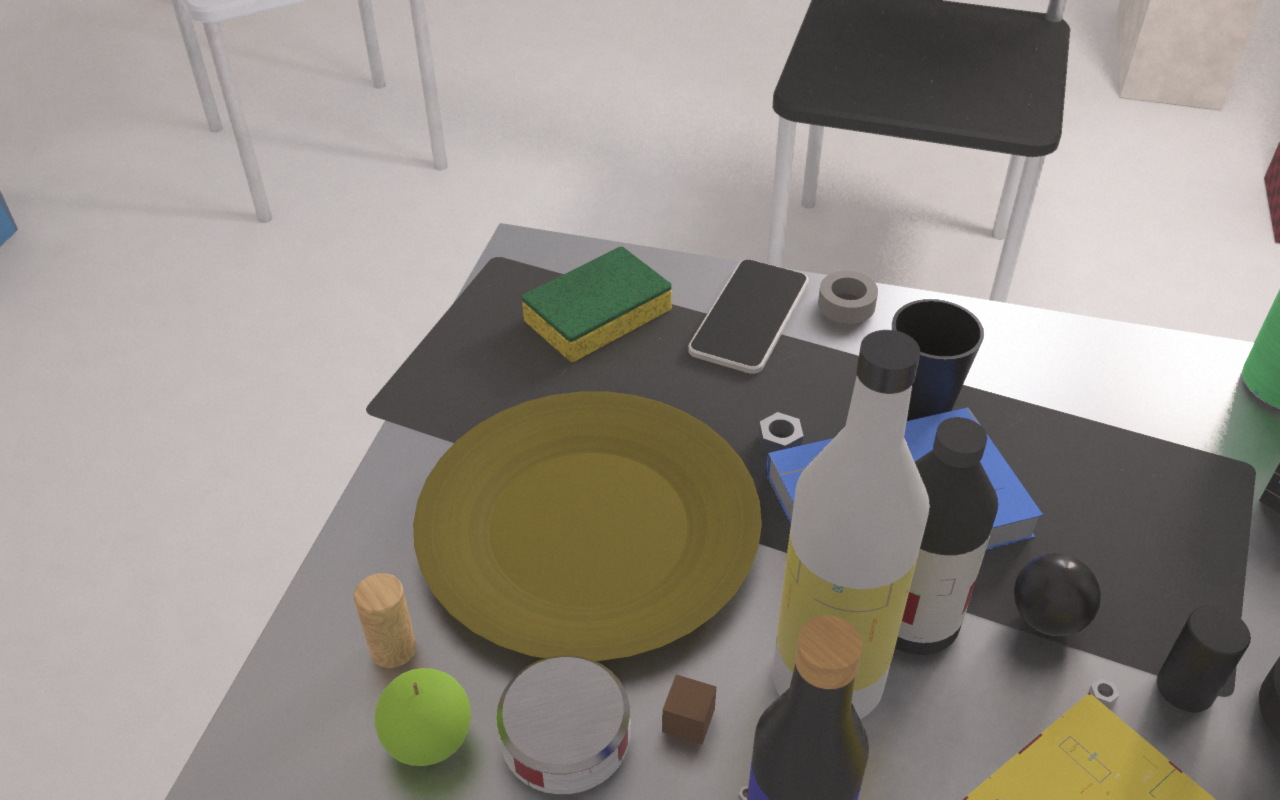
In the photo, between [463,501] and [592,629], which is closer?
[592,629]

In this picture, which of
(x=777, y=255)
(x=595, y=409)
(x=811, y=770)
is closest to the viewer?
(x=811, y=770)

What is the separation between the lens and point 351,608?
0.863 meters

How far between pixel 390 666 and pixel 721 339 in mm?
407

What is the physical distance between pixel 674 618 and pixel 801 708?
9.96 inches

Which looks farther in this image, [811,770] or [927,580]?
[927,580]

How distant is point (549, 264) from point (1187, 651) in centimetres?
64.2

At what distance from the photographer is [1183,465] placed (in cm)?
95.4

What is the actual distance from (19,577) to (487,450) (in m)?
1.188

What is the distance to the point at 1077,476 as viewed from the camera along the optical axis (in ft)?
3.106

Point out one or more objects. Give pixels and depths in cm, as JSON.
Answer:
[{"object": "cup", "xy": [939, 338], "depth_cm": 98.7}, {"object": "nut", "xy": [780, 427], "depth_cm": 97.6}]

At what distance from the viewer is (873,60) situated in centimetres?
195.1

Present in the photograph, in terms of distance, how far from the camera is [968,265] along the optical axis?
2.307 metres

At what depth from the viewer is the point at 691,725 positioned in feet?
2.534

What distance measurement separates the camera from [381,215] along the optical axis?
243.3 centimetres

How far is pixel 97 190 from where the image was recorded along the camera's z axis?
2.501m

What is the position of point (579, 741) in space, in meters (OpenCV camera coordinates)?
(-0.038, 0.212, 0.748)

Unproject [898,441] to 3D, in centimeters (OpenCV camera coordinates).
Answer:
(13.7, 2.2, 64.0)
